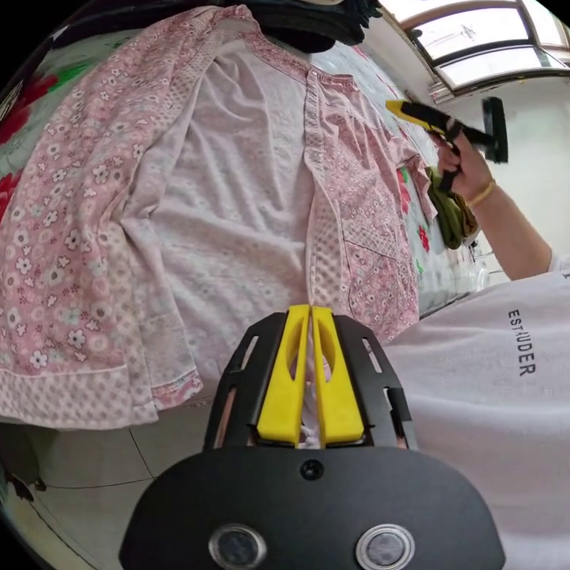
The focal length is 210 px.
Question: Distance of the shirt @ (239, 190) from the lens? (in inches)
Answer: about 8.8 inches

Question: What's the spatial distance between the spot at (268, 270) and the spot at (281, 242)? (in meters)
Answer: about 0.036 meters

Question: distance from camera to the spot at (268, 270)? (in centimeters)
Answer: about 22.4 centimeters

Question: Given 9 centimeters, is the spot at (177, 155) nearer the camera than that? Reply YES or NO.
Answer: NO

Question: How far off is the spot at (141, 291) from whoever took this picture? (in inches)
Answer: about 5.6 inches

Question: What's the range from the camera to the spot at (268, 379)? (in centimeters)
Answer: about 7.5 centimeters

